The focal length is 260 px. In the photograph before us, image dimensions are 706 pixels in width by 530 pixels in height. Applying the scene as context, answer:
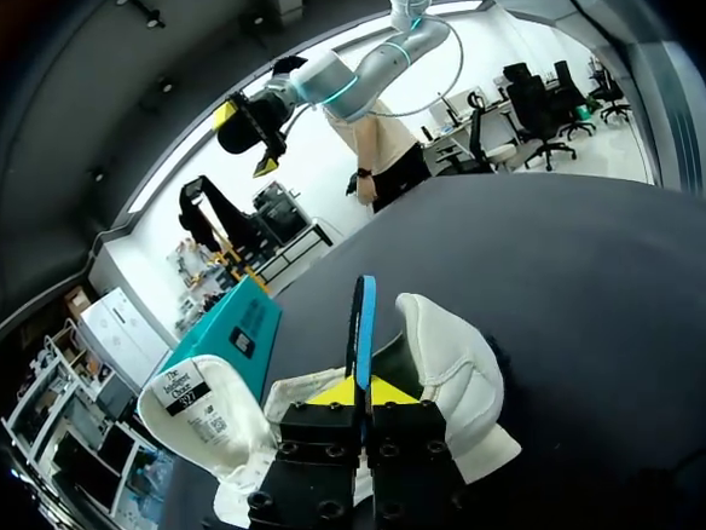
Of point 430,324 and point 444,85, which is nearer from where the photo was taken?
point 430,324

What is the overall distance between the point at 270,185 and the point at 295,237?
2.098 feet

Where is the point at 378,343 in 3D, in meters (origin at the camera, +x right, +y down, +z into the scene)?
(0.032, 0.096, 0.305)

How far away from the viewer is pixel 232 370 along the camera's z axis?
14.1 cm

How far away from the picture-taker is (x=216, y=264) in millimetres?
3028

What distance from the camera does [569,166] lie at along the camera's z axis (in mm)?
1661

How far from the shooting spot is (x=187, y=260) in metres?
3.00

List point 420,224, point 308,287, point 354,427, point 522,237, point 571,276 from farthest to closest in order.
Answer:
point 308,287 → point 420,224 → point 522,237 → point 571,276 → point 354,427

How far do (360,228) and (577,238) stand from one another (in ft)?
2.38

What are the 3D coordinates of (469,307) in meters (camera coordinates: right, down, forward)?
(0.126, 0.045, 0.253)

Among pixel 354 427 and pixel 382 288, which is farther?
pixel 382 288

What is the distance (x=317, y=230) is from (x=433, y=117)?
6.954 ft

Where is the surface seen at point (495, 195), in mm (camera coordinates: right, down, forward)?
(277, -141, 435)

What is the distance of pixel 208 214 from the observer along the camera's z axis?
2.59 meters

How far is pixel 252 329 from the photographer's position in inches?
19.56

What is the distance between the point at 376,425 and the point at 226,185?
333.7 cm

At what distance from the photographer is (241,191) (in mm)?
2849

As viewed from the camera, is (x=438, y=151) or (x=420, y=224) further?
(x=438, y=151)

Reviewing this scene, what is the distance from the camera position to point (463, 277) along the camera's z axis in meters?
0.30

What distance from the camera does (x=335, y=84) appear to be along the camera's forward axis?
0.42 metres

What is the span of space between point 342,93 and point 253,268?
2520mm

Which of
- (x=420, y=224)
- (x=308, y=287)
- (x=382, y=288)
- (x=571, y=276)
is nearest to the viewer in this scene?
(x=571, y=276)

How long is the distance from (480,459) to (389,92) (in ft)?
11.54
